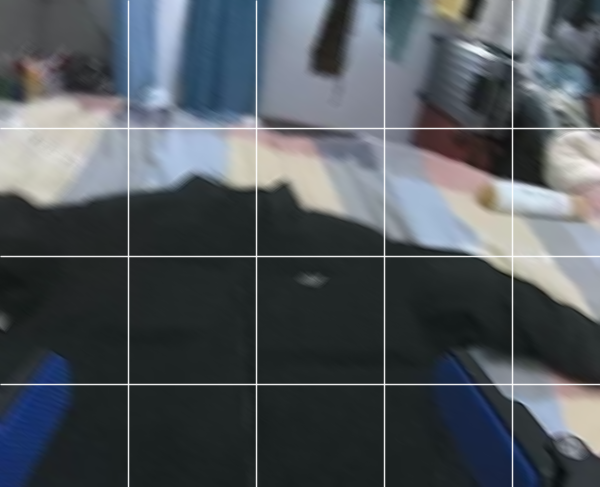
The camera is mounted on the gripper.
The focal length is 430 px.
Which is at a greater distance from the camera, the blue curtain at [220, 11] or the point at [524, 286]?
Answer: The blue curtain at [220, 11].
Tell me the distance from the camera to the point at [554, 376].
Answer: 0.571 m.
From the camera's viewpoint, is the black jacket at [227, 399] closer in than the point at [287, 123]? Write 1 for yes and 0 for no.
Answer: 1
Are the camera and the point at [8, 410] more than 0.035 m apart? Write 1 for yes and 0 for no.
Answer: 1
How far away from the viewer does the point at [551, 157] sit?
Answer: 1.775 m.
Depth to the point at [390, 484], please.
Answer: 0.365 m.
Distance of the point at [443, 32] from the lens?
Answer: 2.117 m.
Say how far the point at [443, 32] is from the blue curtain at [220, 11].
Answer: 1.221 m.
